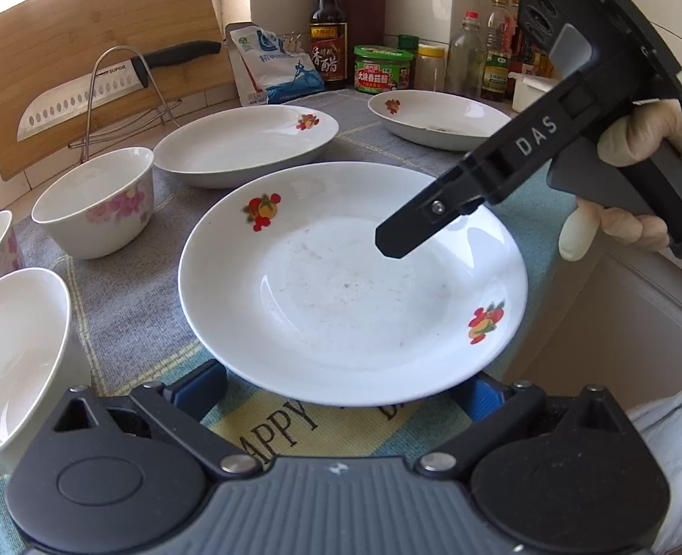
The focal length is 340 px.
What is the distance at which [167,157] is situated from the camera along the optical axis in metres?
0.28

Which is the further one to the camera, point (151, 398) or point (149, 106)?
point (149, 106)

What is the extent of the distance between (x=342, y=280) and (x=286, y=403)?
3.06 inches

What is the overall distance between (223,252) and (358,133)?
25.8 centimetres

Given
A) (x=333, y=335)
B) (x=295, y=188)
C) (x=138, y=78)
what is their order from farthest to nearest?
1. (x=138, y=78)
2. (x=295, y=188)
3. (x=333, y=335)

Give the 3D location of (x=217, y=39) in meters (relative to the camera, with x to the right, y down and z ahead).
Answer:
(-0.180, -0.350, 0.384)

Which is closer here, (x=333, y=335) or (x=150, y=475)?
(x=150, y=475)

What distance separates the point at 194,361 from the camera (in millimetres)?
157

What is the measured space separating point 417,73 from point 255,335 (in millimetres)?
567

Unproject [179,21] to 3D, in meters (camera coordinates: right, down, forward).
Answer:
(-0.226, -0.362, 0.338)

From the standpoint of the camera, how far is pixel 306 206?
9.12 inches

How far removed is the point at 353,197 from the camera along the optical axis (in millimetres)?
235

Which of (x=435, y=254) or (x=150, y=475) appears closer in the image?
(x=150, y=475)

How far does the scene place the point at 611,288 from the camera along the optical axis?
0.45m

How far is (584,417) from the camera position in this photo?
0.07 m

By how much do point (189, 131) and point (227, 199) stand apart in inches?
7.30

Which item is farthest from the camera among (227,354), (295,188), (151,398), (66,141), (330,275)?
(66,141)

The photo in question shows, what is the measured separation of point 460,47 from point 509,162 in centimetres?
50.3

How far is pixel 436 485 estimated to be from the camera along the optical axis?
2.12 inches

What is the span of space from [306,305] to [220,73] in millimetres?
414

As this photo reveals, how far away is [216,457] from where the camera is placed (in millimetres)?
61

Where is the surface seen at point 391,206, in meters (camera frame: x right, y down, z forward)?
(0.035, -0.049, 0.230)

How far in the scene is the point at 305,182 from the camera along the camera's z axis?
0.23 m
